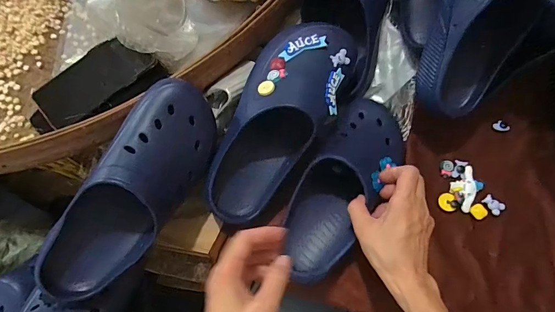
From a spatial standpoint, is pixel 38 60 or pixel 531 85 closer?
pixel 531 85

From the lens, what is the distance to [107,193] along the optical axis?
38.3 cm

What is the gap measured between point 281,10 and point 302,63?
0.16m

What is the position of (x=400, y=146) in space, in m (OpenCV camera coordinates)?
(0.167, -0.013, 0.487)

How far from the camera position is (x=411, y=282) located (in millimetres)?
344

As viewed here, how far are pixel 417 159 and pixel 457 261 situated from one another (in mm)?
145

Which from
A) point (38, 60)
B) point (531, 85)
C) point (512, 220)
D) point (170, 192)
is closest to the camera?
point (170, 192)

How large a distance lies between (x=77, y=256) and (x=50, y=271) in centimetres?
2.8

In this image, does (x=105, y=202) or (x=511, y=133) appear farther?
(x=511, y=133)

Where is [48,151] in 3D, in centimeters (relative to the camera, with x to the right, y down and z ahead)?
(-28.9, -0.5, 45.0)

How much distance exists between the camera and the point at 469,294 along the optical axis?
44.0cm

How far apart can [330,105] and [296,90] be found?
1.84 inches

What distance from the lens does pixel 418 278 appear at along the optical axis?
1.142ft

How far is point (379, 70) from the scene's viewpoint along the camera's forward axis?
1.767 ft

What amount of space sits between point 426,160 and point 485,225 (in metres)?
0.11

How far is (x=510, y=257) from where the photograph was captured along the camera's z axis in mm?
450

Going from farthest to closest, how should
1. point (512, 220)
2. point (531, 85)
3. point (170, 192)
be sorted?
point (531, 85), point (512, 220), point (170, 192)

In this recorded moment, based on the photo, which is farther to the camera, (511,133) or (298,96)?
(511,133)

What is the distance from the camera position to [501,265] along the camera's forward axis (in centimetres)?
44.6

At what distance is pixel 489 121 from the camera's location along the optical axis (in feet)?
1.74

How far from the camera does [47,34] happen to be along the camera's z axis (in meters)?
0.61

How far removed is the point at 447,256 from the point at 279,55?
33.5 cm

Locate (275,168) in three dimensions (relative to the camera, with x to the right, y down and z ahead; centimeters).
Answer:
(-0.3, 1.6, 47.3)
